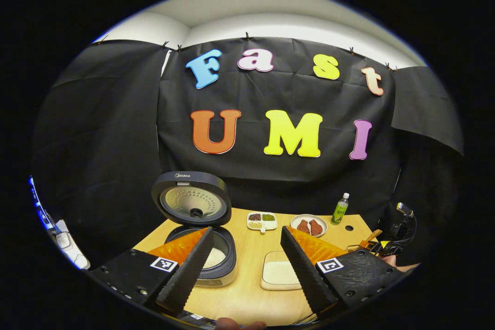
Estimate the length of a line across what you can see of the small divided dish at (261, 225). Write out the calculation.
Real size ≈ 14.3 cm
Edge pixels: (246, 222), (277, 222)
Apparent size = 277 - 246 = 31 px
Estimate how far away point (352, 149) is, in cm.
71.0
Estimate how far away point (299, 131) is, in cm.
75.3
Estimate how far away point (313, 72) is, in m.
0.628
